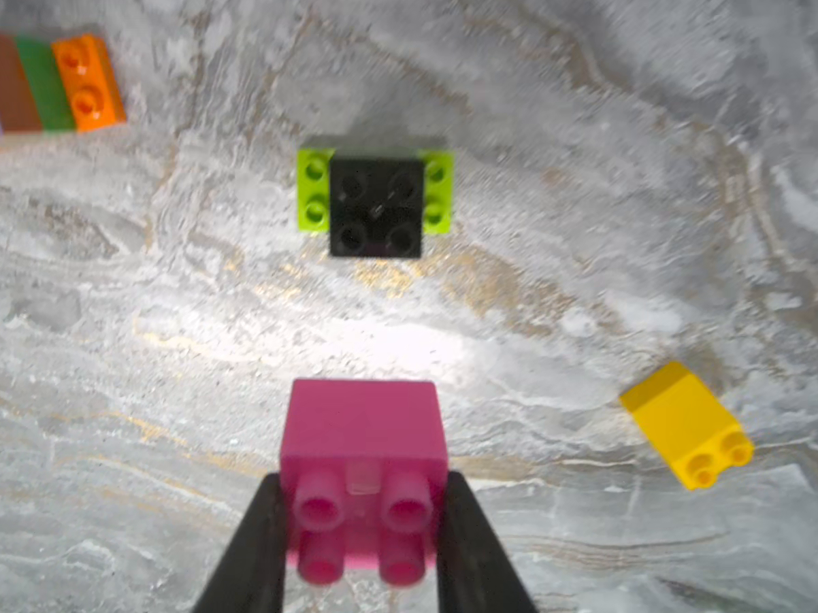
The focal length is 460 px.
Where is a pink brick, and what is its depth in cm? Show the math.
Position in the image: (362, 460)
Edges: (281, 481), (444, 484)
Size in the image = sqrt((444 - 281)**2 + (484 - 481)**2) = 163 px
Physical size ~ 3.0 cm
Distance from the camera = focal length * physical size / size in the image = 460 * 3.0 / 163 = 8.5 cm
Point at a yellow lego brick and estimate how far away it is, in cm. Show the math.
Position in the image: (689, 426)
Edges: (656, 449), (719, 403)
Size in the image = sqrt((719 - 656)**2 + (449 - 403)**2) = 78 px
Physical size ~ 3.2 cm
Distance from the camera = focal length * physical size / size in the image = 460 * 3.2 / 78 = 18.9 cm
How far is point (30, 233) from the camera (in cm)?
20.1
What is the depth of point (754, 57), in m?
0.187
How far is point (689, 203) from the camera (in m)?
0.200
